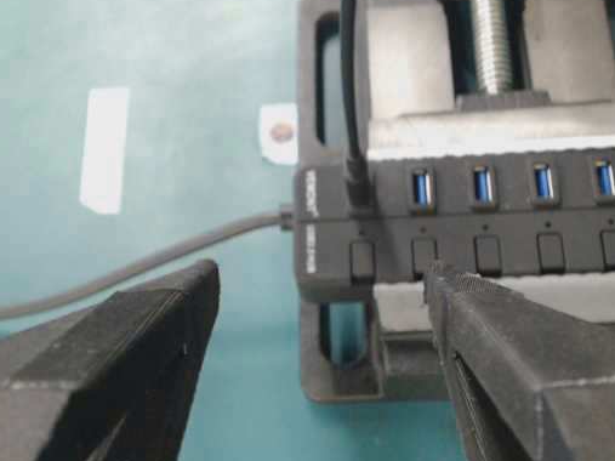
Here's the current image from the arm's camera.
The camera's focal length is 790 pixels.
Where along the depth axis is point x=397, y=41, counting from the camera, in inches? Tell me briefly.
About 12.8 in.
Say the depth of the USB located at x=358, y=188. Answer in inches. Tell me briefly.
Roughly 10.1 in.
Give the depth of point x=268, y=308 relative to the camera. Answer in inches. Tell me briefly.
Depth: 12.5 in.
